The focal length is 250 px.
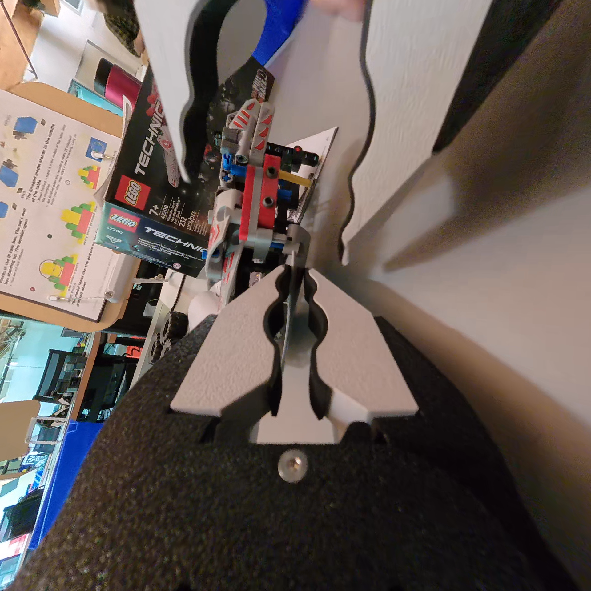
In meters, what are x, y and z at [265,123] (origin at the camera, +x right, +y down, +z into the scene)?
(-0.018, -0.102, 0.147)

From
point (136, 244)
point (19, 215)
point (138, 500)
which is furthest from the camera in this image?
point (19, 215)

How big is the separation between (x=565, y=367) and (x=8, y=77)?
799.7 centimetres

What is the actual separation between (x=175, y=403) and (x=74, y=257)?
0.458 metres

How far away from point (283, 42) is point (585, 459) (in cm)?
53.8

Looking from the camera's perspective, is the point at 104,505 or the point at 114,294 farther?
the point at 114,294

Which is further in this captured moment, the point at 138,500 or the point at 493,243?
the point at 493,243

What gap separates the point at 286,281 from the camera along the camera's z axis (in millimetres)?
127

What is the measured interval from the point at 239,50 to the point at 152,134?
0.250m

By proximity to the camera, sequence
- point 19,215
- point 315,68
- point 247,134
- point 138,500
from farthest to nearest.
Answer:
point 19,215, point 315,68, point 247,134, point 138,500

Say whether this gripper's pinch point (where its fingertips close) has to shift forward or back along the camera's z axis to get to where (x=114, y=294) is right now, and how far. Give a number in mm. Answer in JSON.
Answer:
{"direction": "forward", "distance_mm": 235}

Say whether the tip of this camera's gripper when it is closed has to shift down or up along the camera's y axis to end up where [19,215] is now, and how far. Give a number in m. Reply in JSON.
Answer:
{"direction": "up", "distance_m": 0.106}

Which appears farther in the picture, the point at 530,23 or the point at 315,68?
the point at 315,68

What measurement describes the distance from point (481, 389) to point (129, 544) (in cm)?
11.2

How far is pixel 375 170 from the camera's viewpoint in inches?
3.28

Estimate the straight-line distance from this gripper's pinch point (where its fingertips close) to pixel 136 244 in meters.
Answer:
0.299

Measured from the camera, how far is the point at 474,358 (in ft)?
0.324

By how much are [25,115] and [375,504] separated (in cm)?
60.3

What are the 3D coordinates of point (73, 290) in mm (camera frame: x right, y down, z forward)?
(-350, -8, 390)

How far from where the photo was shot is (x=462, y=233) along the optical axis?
0.114 m

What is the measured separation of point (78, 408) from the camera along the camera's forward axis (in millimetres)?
1422

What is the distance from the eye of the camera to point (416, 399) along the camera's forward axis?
6.7cm

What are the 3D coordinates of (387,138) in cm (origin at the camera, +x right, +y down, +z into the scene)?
(2.8, -4.8, 7.5)

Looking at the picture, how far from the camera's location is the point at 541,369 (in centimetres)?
8.4

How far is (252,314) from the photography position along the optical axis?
0.097 m

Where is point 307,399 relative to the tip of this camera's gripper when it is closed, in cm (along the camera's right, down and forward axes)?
(0.7, 8.2, 0.9)

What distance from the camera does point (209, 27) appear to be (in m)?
0.080
